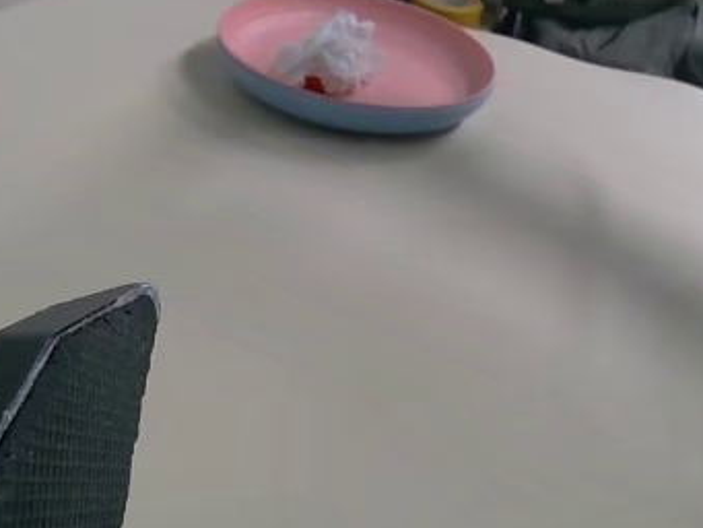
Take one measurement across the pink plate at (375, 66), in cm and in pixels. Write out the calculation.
True size ≈ 18.3 cm
Opposite edges: (220, 35), (489, 89)
Size in pixels = √((489 - 220)² + (89 - 35)²) = 274 px
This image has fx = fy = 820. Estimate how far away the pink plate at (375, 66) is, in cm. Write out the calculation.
Depth = focal length · true size / size in pixels = 820 · 18.3 / 274 = 54.8 cm
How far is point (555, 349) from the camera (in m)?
0.35
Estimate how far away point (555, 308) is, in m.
0.38
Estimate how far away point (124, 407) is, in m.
0.09
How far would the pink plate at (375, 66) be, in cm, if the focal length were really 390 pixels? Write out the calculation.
Depth = focal length · true size / size in pixels = 390 · 18.3 / 274 = 26.0 cm
